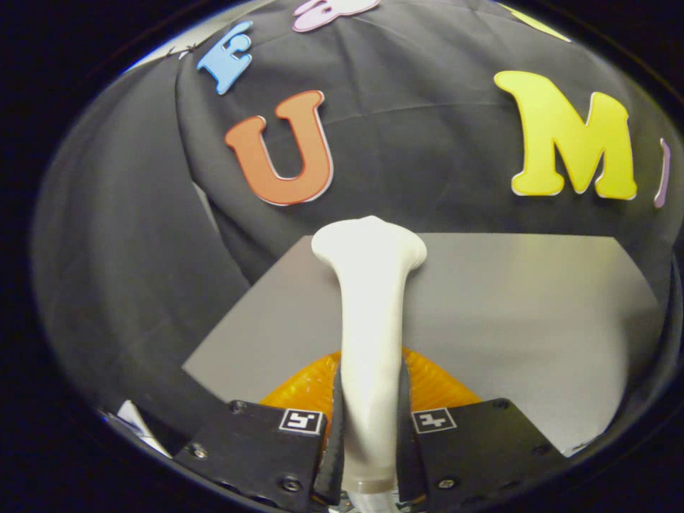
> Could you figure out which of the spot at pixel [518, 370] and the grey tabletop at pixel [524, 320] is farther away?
The grey tabletop at pixel [524, 320]
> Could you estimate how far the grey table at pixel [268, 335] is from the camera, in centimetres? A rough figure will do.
17 cm
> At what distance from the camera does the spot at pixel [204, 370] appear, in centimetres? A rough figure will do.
15 cm
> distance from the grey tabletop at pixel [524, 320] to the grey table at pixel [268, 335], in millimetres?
193 mm
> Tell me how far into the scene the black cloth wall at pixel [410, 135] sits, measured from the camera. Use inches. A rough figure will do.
14 in
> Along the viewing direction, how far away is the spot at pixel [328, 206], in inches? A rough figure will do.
20 in
